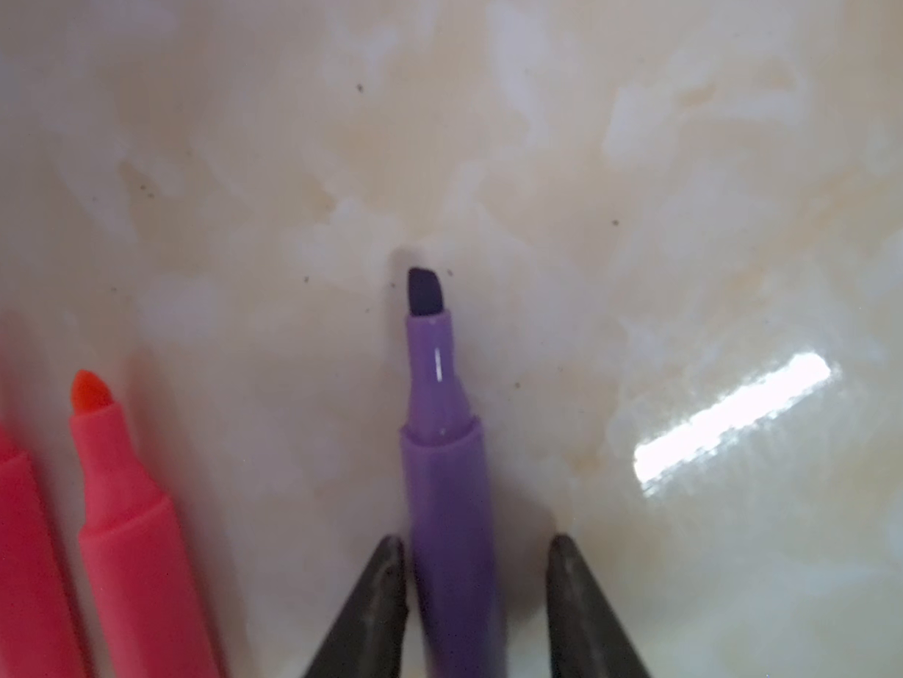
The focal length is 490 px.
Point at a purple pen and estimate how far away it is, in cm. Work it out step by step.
Location: (443, 438)
Edges: (408, 502), (490, 493)
Size in the image = √((490 − 408)² + (502 − 493)²) = 82 px
True size ≈ 1.4 cm
Distance = focal length × true size ÷ size in the image = 490 × 1.4 ÷ 82 = 8.4 cm
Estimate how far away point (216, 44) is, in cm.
8.8
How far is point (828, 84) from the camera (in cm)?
8.3
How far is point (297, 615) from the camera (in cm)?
10.2
